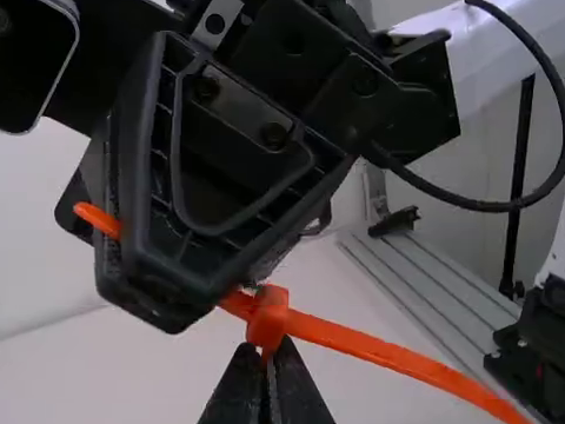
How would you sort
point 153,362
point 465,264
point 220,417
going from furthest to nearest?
point 465,264
point 153,362
point 220,417

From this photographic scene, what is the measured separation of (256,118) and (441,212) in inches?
38.70

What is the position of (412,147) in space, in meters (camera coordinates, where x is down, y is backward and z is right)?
(-0.032, -0.233, 0.065)

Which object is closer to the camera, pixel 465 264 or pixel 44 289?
pixel 44 289

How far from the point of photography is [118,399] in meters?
0.668

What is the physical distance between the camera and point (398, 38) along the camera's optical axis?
10.05 inches

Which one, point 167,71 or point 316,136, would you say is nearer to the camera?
point 167,71

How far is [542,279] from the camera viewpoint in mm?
444

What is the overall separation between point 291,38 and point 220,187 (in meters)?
0.053

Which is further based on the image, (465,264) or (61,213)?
(465,264)

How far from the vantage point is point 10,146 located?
2.367ft

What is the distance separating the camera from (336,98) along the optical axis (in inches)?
5.53

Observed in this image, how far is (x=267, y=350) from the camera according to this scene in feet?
0.266

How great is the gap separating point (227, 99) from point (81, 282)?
0.841 metres

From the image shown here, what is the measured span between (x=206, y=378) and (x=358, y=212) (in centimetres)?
46.8

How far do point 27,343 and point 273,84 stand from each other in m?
0.865

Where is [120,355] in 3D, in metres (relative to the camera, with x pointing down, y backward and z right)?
(0.236, -0.753, -0.267)

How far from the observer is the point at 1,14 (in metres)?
0.121

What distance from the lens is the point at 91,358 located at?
0.756 m

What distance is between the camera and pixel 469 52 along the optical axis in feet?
0.806

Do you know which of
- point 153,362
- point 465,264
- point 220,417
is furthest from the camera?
point 465,264

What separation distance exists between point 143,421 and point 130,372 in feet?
0.346

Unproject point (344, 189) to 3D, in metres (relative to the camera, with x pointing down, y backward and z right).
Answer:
(-0.048, -0.950, 0.126)
